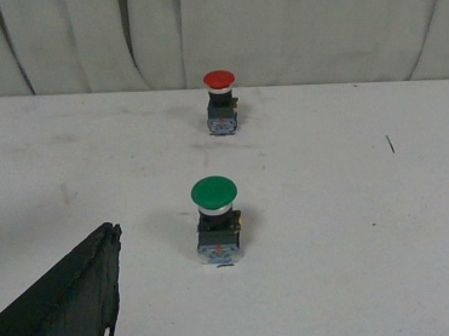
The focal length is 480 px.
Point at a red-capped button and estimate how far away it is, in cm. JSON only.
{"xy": [218, 80], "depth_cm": 58.4}
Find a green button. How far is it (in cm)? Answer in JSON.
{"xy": [213, 192], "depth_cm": 40.1}
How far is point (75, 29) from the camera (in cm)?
63.7
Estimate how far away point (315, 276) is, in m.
0.417
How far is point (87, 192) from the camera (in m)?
0.524
